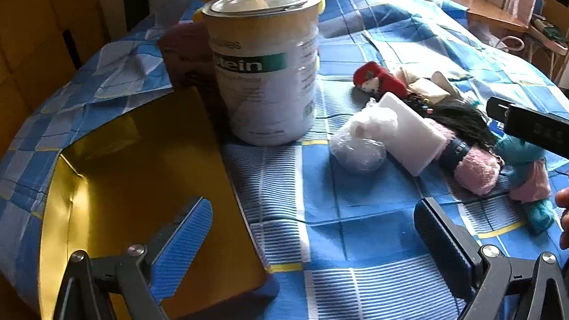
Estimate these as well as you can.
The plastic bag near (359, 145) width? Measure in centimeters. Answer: 5.6 cm
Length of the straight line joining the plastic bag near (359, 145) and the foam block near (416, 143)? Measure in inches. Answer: 2.7 in
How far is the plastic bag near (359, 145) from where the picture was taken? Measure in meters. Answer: 0.248 m
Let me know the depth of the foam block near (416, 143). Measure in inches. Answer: 9.9 in
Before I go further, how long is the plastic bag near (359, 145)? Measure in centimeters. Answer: 8.3 cm
